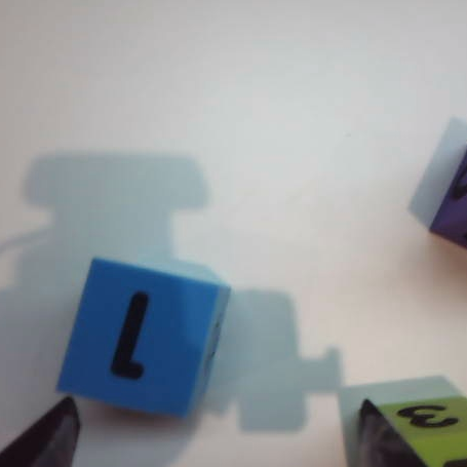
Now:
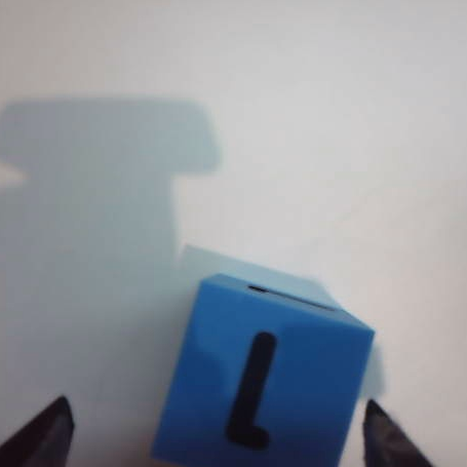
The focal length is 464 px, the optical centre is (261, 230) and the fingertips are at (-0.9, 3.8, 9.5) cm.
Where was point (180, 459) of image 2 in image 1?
[78, 390]
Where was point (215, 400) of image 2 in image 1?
[102, 346]
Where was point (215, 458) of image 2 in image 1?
[103, 387]
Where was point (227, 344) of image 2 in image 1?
[112, 304]
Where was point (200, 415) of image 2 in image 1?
[92, 357]
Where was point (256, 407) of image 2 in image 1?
[133, 348]
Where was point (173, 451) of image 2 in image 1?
[73, 385]
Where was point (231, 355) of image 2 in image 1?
[115, 312]
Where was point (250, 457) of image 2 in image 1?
[130, 384]
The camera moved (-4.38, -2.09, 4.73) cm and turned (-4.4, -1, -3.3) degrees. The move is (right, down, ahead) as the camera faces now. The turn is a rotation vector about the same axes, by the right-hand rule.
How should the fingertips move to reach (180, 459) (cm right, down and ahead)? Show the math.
Match in image 1: (78, 390)
Lens distortion: small
Corrected for the turn = (78, 390) rotated by (4.4, 1, 3.3) degrees = (84, 340)
Parallax in y = 340 − 459 = -119 px
Pixels from centre = 340 − 230 = 110 px
Depth = (focal length × move down − pixels from centre × move ahead) ÷ parallax = (464 × (-2.09) − 110 × 4.73) ÷ (-119) = (-969.76 − 520.3) ÷ (-119) = -1490.06 ÷ (-119) = 12.5 cm
Right of the camera = (x − centre x) × depth ÷ focal length = (180 − 261) × 12.5 ÷ 464 = -2.2 cm
Down from the camera = (y − centre y) × depth ÷ focal length = (459 − 230) × 12.5 ÷ 464 = 6.2 cm
From the fingertips = (right, down, depth) − fingertips = (-2.2, 6.2, 12.5) − (-0.9, 3.8, 9.5) = (-1.3, 2.4, 3.0) cm
Would closing now pinch that exact spot? no
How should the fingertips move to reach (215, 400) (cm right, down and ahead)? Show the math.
Match in image 1: (102, 346)
Lens distortion: small
Corrected for the turn = (102, 346) rotated by (4.4, 1, 3.3) degrees = (108, 299)
Parallax in x = 108 − 215 = -107 px
Pixels from centre = 108 − 261 = -153 px
Depth = (focal length × move right − pixels from centre × move ahead) ÷ parallax = (464 × (-4.38) − (-153) × 4.73) ÷ (-107) = (-2032.32 − (-723.69)) ÷ (-107) = -1308.63 ÷ (-107) = 12.2 cm
Right of the camera = (x − centre x) × depth ÷ focal length = (215 − 261) × 12.2 ÷ 464 = -1.2 cm
Down from the camera = (y − centre y) × depth ÷ focal length = (400 − 230) × 12.2 ÷ 464 = 4.5 cm
From the fingertips = (right, down, depth) − fingertips = (-1.2, 4.5, 12.2) − (-0.9, 3.8, 9.5) = (-0.3, 0.7, 2.7) cm
Would closing now pinch that exact spot? no
